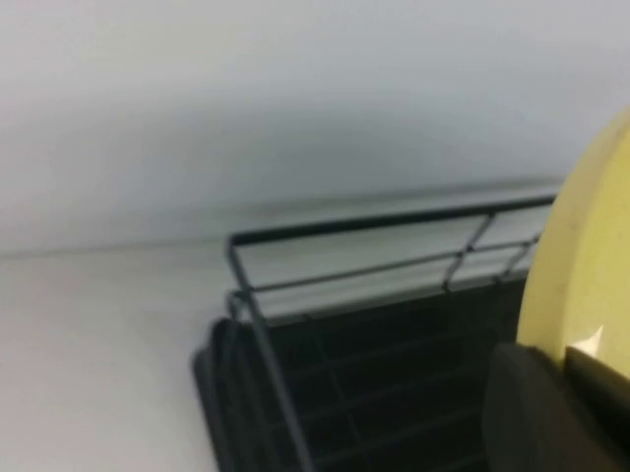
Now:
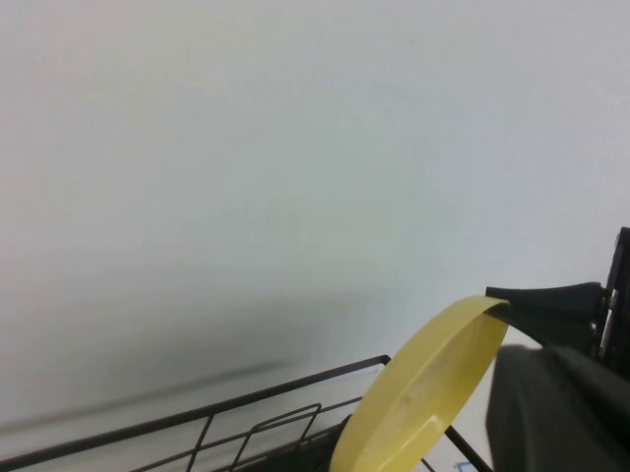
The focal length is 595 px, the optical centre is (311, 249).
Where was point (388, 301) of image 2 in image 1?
out of view
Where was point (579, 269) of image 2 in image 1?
out of view
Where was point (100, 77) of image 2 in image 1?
out of view
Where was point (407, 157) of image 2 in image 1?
out of view
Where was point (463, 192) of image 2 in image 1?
out of view
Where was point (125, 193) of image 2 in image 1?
out of view
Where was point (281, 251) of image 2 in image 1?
[599, 16]
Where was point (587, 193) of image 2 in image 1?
out of view
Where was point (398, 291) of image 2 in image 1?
out of view
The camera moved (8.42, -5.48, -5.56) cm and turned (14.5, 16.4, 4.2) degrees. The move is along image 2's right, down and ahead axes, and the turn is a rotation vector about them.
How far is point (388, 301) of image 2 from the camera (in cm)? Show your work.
Same point in image 1: out of view, so can't triangulate
Estimated depth ≈ 64.1 cm
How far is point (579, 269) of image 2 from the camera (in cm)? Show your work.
Same point in image 1: out of view, so can't triangulate
Estimated depth ≈ 82.4 cm
